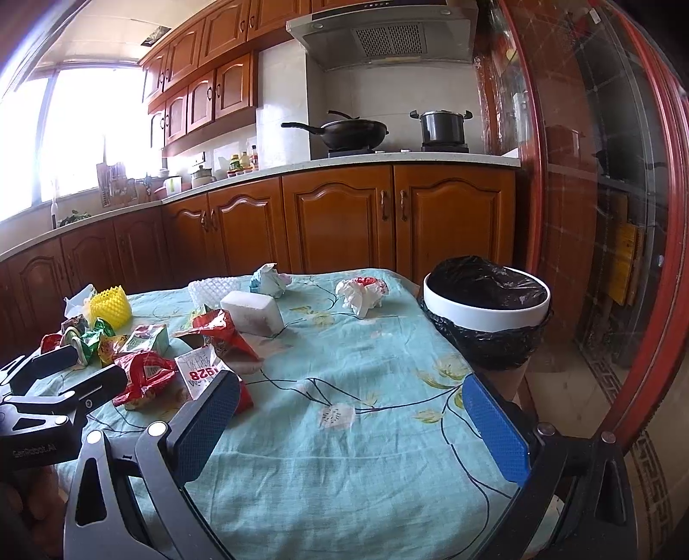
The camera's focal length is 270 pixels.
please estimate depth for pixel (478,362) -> 11.8 in
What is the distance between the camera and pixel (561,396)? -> 18.2 in
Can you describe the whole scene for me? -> A gripper reaches over a cloth-covered table in a kitchen, where crumpled wrappers and bits of packaging are scattered mostly on the left. A lined trash bin stands by the table's right side. Behind it, wooden cabinets run along the walls, with cookware on the stove and a bright window at the left.
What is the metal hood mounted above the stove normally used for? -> It draws away smoke, steam and cooking smells.
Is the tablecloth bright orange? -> No, it's light blue-green.
